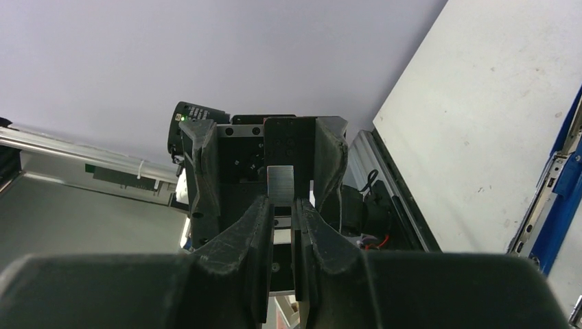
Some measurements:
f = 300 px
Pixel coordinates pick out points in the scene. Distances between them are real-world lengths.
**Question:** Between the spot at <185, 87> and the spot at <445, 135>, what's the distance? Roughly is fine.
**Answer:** distance from the spot at <185, 87> to the spot at <445, 135> is roughly 569 mm

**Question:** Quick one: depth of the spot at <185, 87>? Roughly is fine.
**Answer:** The spot at <185, 87> appears at a camera distance of 708 mm.

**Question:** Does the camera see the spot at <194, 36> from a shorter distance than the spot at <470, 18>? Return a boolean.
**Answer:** False

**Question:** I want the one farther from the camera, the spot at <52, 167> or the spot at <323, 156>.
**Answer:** Between the spot at <52, 167> and the spot at <323, 156>, the one lying at greater depth is the spot at <52, 167>.

